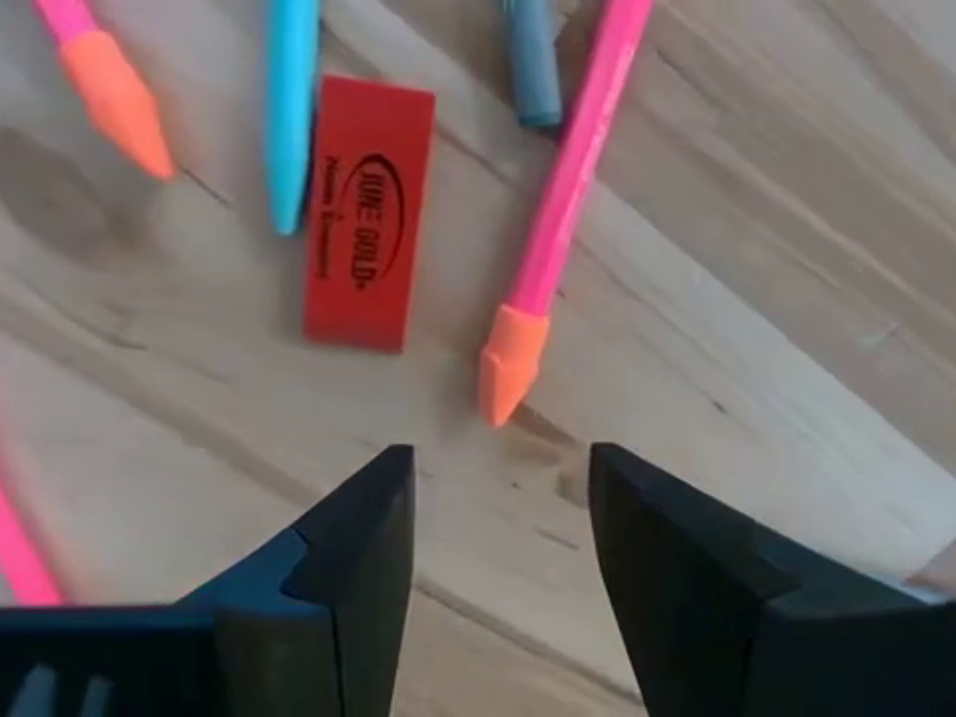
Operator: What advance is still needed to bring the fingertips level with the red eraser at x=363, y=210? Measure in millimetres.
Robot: Approx. 27 millimetres
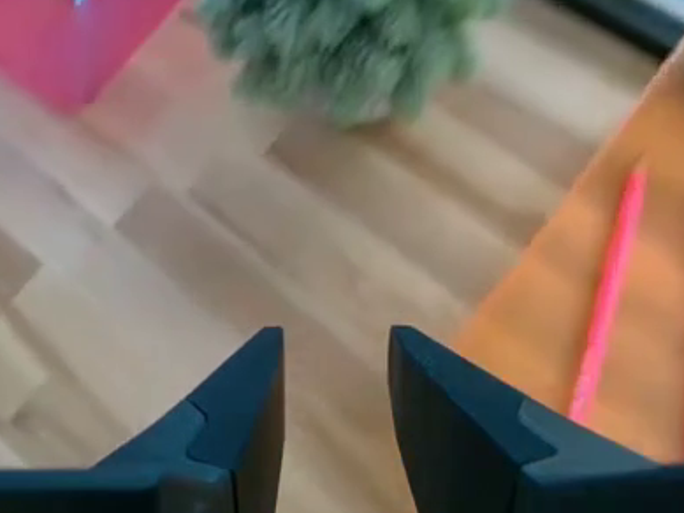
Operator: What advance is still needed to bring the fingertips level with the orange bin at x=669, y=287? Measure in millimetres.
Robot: Approx. 181 millimetres
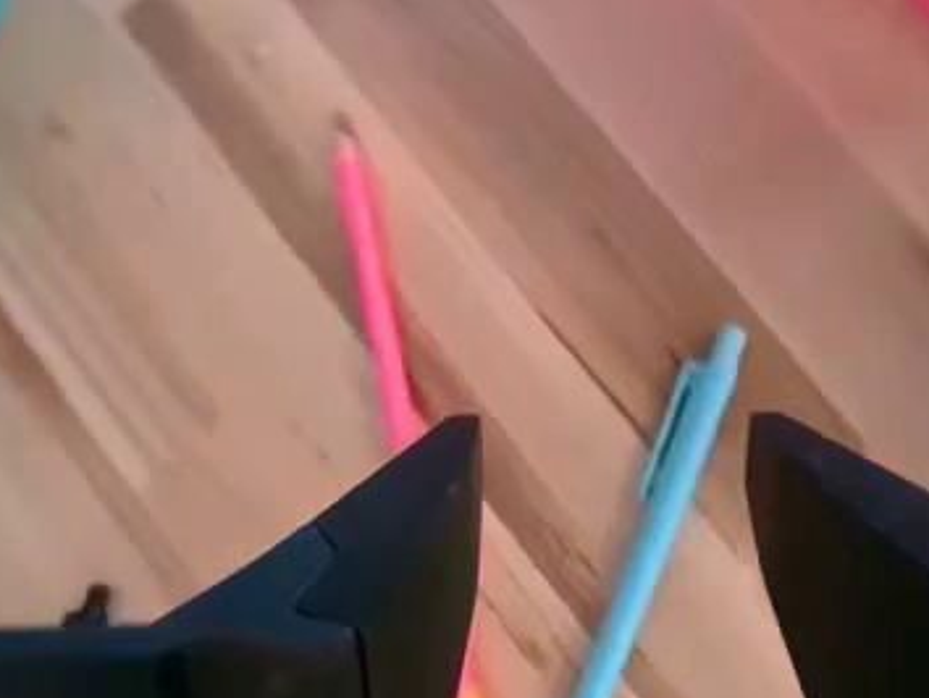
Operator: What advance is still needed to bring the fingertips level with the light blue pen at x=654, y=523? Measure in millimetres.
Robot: Approx. 89 millimetres
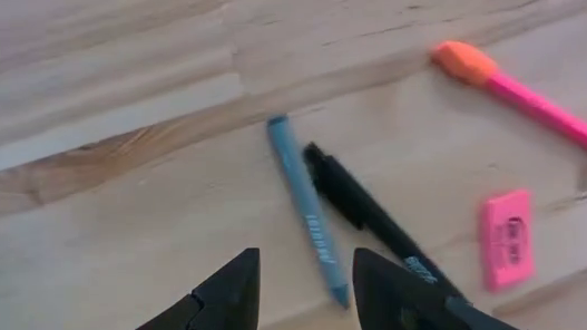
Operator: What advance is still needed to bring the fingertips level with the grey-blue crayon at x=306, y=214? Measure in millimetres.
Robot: Approx. 41 millimetres
